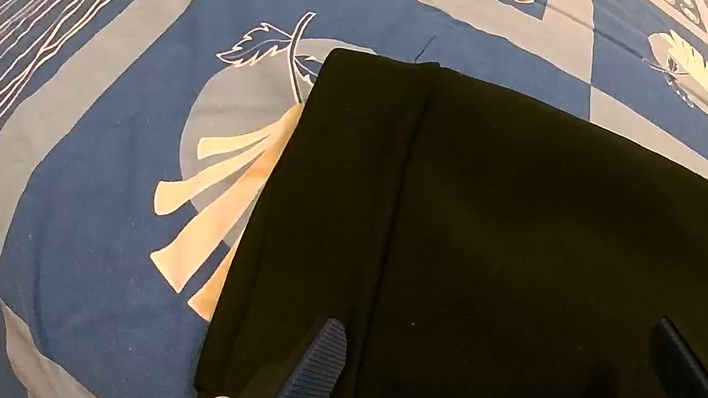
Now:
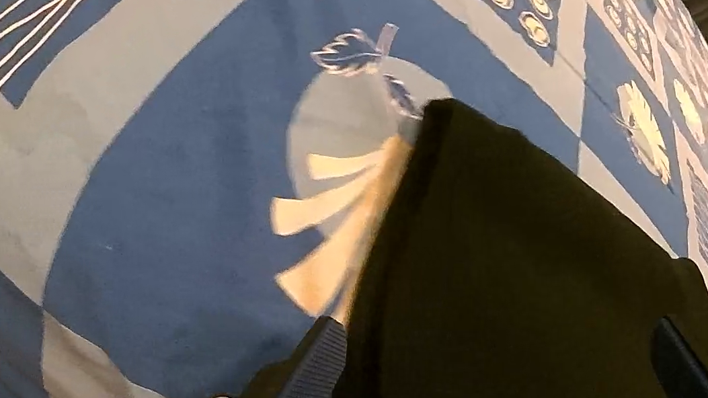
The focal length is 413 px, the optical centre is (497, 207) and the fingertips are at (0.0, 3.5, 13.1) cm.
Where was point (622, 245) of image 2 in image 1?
[662, 192]
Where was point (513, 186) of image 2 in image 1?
[441, 123]
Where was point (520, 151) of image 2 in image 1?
[438, 84]
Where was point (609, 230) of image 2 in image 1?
[631, 173]
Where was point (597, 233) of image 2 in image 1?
[612, 179]
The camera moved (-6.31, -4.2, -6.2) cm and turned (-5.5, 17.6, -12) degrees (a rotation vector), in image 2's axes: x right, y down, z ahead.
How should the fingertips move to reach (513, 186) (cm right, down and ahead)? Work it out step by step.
In image 1: (441, 123)
Lens distortion: small
Corrected for the turn = (441, 123) rotated by (5.5, -17.6, 12) degrees = (325, 46)
Shift in x = 325 − 513 = -188 px
Pixels from centre = 325 − 497 = -172 px
Depth = (focal length × move right − pixels from centre × move ahead) ÷ shift = (413 × (-6.31) − (-172) × (-6.2)) ÷ (-188) = (-2606.03 − 1066.4) ÷ (-188) = -3672.43 ÷ (-188) = 19.5 cm
Right of the camera = (x − centre x) × depth ÷ focal length = (513 − 497) × 19.5 ÷ 413 = 0.8 cm
Down from the camera = (y − centre y) × depth ÷ focal length = (186 − 207) × 19.5 ÷ 413 = -1.0 cm
From the fingertips = (right, down, depth) − fingertips = (0.8, -1.0, 19.5) − (0.0, 3.5, 13.1) = (0.8, -4.5, 6.4) cm
Is that point where the fingertips would close? no
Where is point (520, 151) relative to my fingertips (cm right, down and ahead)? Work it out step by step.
In image 1: (438, 84)
Lens distortion: small
Corrected for the turn = (438, 84) rotated by (5.5, -17.6, 12) degrees = (330, 1)
Shift in x = 330 − 520 = -190 px
Pixels from centre = 330 − 497 = -167 px
Depth = (focal length × move right − pixels from centre × move ahead) ÷ shift = (413 × (-6.31) − (-167) × (-6.2)) ÷ (-190) = (-2606.03 − 1035.4) ÷ (-190) = -3641.43 ÷ (-190) = 19.2 cm
Right of the camera = (x − centre x) × depth ÷ focal length = (520 − 497) × 19.2 ÷ 413 = 1.1 cm
Down from the camera = (y − centre y) × depth ÷ focal length = (151 − 207) × 19.2 ÷ 413 = -2.6 cm
From the fingertips = (right, down, depth) − fingertips = (1.1, -2.6, 19.2) − (0.0, 3.5, 13.1) = (1.1, -6.1, 6.1) cm
Is that point where the fingertips would close? no
